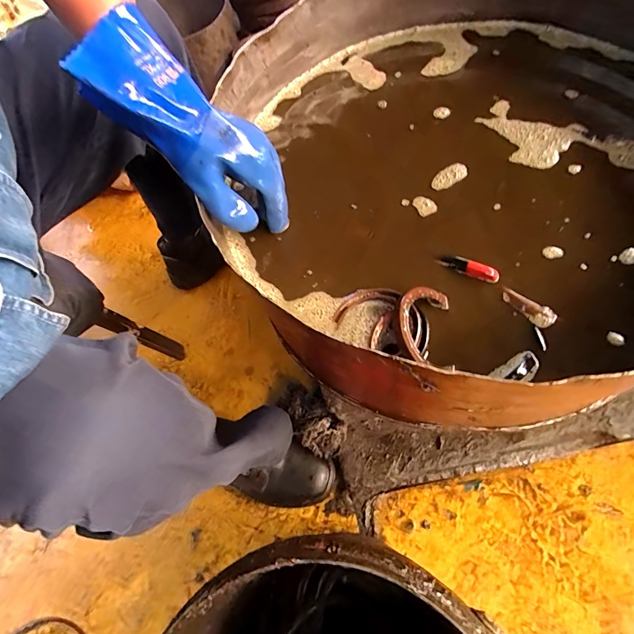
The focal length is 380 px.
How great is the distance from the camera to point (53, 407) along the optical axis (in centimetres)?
20.5

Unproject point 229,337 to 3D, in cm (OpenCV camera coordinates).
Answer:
(-16.8, 3.9, 72.5)

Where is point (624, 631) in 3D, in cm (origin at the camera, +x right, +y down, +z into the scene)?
(40.6, 41.5, 49.7)

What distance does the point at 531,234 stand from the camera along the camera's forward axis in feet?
1.254

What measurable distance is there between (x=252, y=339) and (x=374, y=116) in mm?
425

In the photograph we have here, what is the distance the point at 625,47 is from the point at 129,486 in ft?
2.346

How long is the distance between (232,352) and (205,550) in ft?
1.051

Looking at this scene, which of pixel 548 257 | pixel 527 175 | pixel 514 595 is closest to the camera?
pixel 548 257

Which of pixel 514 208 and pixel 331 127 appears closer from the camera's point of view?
pixel 514 208

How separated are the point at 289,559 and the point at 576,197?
0.432 m

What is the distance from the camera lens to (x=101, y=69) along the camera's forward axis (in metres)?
0.314

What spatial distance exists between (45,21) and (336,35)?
1.147 feet

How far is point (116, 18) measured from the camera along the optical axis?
319 millimetres

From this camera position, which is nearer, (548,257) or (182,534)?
(548,257)

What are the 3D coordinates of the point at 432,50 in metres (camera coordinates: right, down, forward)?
(0.158, -0.367, 0.518)

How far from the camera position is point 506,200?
396 millimetres

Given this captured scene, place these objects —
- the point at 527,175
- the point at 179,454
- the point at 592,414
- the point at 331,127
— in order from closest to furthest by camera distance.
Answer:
the point at 179,454, the point at 527,175, the point at 331,127, the point at 592,414

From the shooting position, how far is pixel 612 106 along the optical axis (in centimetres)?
50.3

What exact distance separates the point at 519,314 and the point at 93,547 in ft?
2.326

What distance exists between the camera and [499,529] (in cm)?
54.9

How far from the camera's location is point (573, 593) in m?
0.515

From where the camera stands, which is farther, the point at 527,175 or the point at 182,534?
the point at 182,534

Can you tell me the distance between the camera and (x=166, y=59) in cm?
33.9
